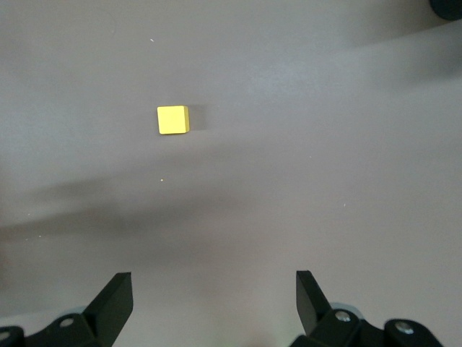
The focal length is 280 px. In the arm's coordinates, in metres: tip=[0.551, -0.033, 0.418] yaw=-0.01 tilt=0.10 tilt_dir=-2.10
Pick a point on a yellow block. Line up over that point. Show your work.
Yellow block: pixel (174, 117)
Going straight down, the gripper lands at: (236, 161)
Offset right in the image ≈ -0.110 m
Offset up in the image ≈ 0.090 m
Image right, in the arm's axes = (cos(yaw), sin(yaw)) = (cos(-0.01), sin(-0.01)) = (1.000, -0.010)
Image up, in the arm's axes = (-sin(yaw), cos(yaw)) = (0.010, 1.000)
Move = offset right × image right + offset up × image up = -0.110 × (1.000, -0.010) + 0.090 × (0.010, 1.000) = (-0.109, 0.091) m
Goal = tip + move = (0.551, -0.033) + (-0.109, 0.091) = (0.442, 0.058) m
Distance to move = √((-0.109)² + 0.091²) = 0.142 m
Lined up before the move (within 0.02 m)? 0.142 ≥ 0.02, so no
